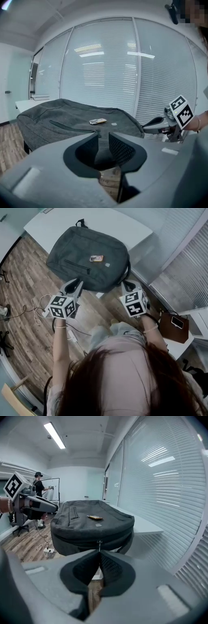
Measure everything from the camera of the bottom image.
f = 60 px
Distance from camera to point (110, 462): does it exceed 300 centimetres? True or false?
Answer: False.
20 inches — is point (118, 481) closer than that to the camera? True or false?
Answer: False.
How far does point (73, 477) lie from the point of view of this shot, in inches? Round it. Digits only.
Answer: 95
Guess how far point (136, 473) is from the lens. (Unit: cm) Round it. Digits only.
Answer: 60
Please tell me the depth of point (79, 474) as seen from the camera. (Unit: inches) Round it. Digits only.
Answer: 95
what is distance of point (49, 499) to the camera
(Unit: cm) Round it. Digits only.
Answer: 197
